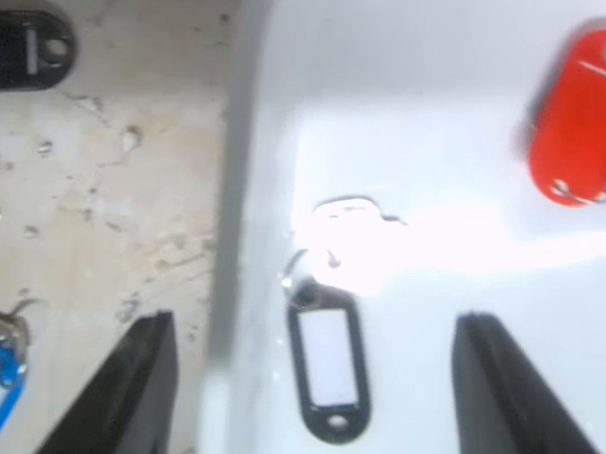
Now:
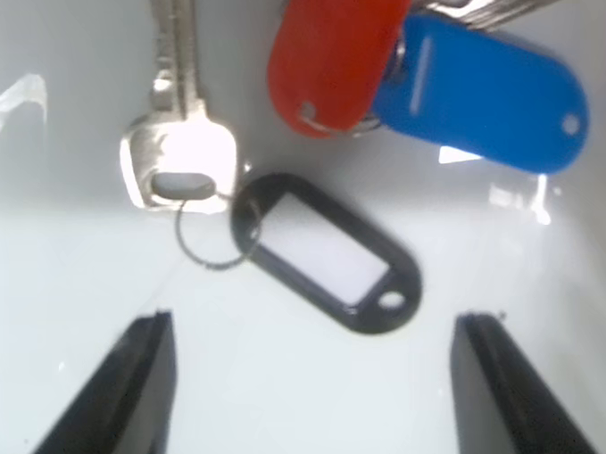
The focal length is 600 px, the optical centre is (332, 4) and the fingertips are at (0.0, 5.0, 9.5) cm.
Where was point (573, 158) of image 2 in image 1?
out of view
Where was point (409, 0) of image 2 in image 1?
out of view
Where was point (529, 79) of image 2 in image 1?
out of view
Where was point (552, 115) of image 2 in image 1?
out of view
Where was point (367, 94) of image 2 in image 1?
out of view
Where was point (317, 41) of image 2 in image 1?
[566, 141]
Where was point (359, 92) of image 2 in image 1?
[599, 175]
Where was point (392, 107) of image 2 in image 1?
out of view
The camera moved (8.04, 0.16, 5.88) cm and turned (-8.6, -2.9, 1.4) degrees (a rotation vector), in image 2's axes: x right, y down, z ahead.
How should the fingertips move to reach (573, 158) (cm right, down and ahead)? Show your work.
Match in image 1: out of view, so can't triangulate
Estimated depth ≈ 12.0 cm
Right of the camera ≈ 4.8 cm
Down from the camera ≈ 2.9 cm
Offset = (right, down, depth) − fingertips = (4.8, 2.9, 12.0) − (0.0, 5.0, 9.5) = (4.8, -2.1, 2.5) cm
Between the fingers? no
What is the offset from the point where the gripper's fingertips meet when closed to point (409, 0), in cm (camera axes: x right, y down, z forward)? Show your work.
Match in image 1: out of view, so can't triangulate
Estimated depth ≈ 10.9 cm
Right of the camera = (x − centre x) × depth / focal length = (409 − 332) × 10.9 / 600 = 1.4 cm
Down from the camera = (y − centre y) × depth / focal length = (0 − 4) × 10.9 / 600 = -0.1 cm
Offset = (right, down, depth) − fingertips = (1.4, -0.1, 10.9) − (0.0, 5.0, 9.5) = (1.4, -5.1, 1.4) cm
Between the fingers? no
